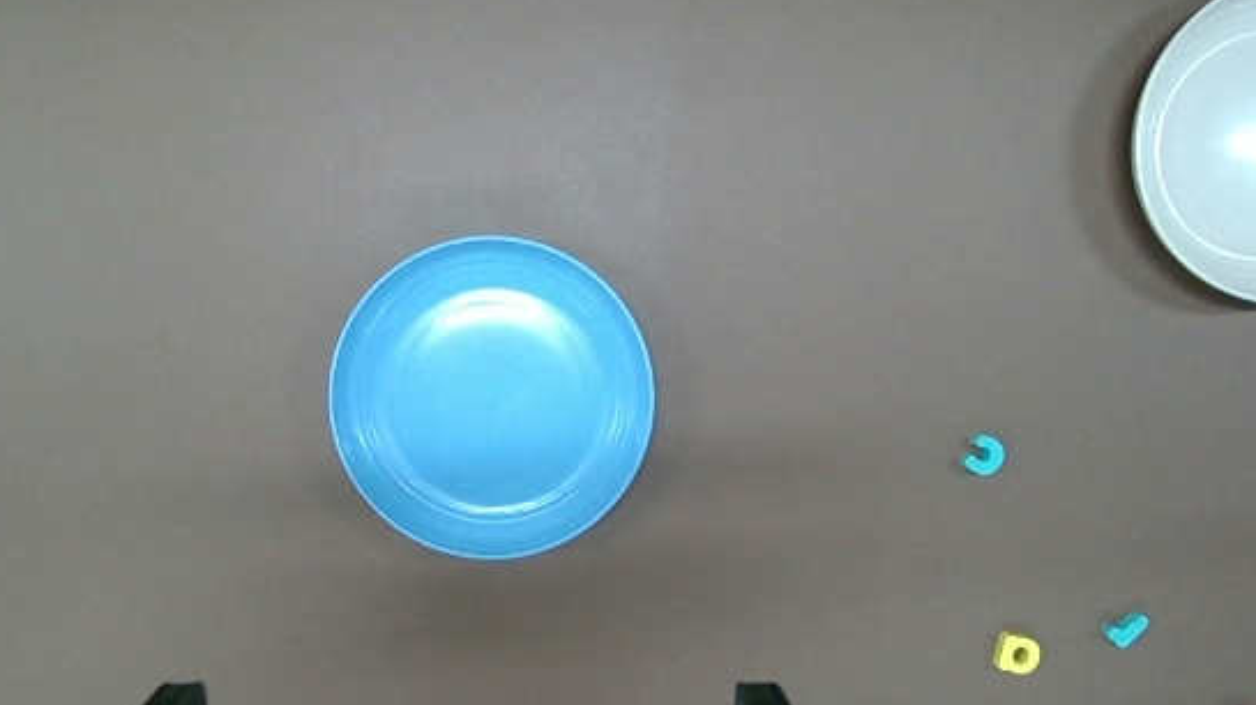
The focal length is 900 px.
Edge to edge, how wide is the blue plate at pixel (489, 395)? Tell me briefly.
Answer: 7.8 in wide.
